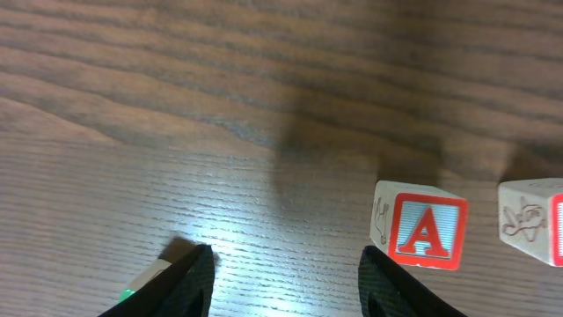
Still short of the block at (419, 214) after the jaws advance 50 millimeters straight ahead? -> no
